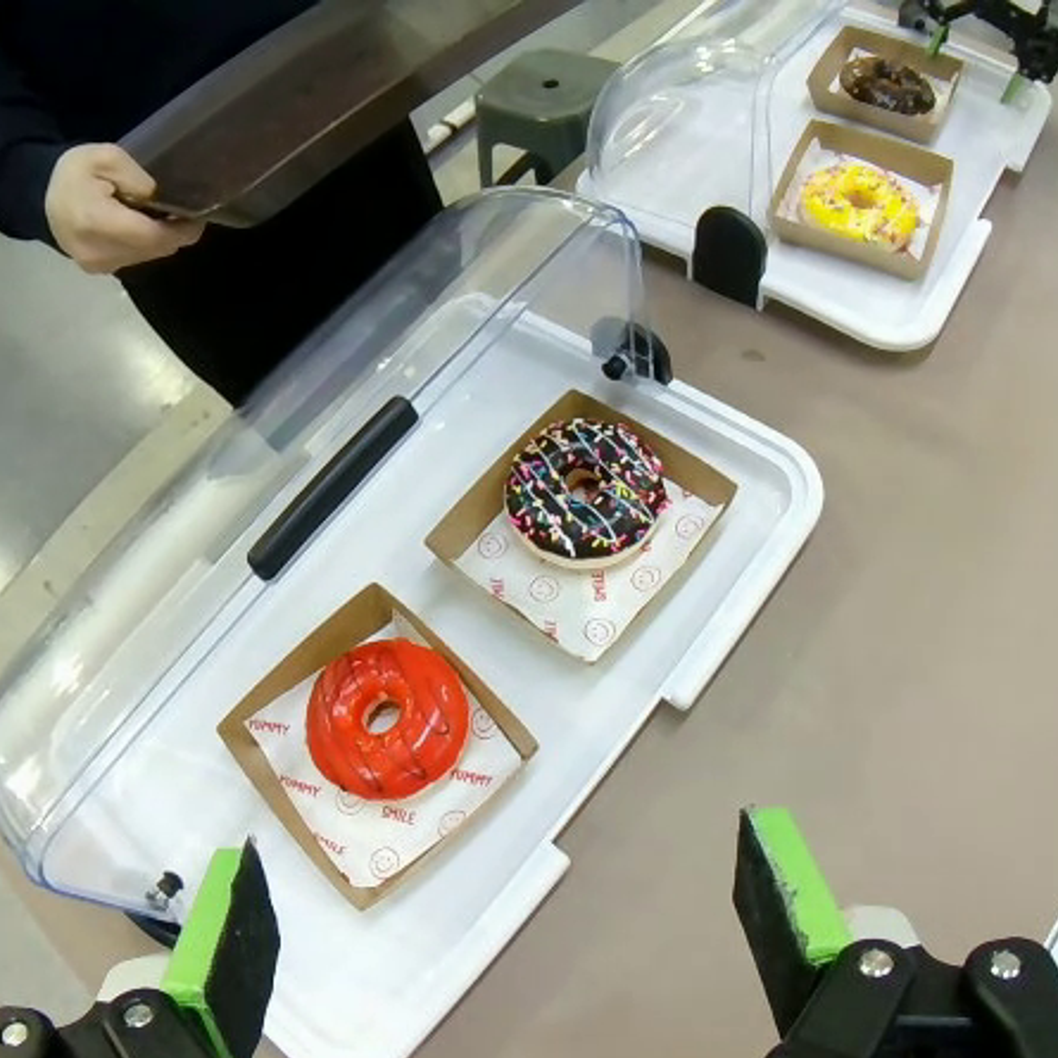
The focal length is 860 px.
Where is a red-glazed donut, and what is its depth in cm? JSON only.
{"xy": [391, 761], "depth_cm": 44.9}
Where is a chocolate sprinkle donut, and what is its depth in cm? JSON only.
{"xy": [888, 84], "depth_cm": 62.3}
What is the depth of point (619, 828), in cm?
45.0
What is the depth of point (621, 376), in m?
0.520
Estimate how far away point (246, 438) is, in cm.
38.1
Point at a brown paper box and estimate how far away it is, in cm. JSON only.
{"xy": [897, 155], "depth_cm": 59.7}
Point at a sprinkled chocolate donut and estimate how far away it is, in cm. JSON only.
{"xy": [586, 493], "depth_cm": 49.7}
